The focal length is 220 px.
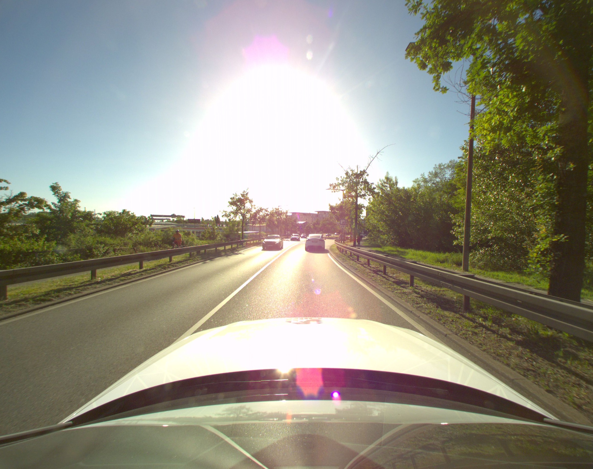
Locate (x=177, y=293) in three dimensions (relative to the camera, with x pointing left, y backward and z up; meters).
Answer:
(3.21, -5.79, -1.55)

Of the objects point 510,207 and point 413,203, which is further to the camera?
point 413,203

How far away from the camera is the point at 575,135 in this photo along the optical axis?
3116 millimetres

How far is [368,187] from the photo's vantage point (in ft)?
45.6

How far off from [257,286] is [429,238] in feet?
67.9

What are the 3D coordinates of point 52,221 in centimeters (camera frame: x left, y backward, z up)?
(1362, -1217, 61)

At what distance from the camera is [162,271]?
894 centimetres

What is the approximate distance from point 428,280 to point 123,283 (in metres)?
8.41

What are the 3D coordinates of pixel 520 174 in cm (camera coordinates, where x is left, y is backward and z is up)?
(-941, -951, 248)

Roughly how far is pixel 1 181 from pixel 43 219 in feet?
9.51

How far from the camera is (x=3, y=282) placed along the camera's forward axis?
6.85 ft

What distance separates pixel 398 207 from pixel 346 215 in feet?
18.3

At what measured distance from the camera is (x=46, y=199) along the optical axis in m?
10.5

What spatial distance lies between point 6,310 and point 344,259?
39.4ft

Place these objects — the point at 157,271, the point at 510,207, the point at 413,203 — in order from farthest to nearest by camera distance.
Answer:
the point at 413,203 > the point at 510,207 > the point at 157,271

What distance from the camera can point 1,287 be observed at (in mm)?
1962

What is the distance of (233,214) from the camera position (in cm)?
2707

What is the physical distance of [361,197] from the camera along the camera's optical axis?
14819 millimetres

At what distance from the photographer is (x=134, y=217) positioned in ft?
62.4

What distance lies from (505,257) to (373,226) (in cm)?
1895

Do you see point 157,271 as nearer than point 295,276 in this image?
No

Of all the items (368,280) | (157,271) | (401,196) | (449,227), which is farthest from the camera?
(401,196)

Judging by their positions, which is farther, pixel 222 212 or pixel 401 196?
pixel 222 212
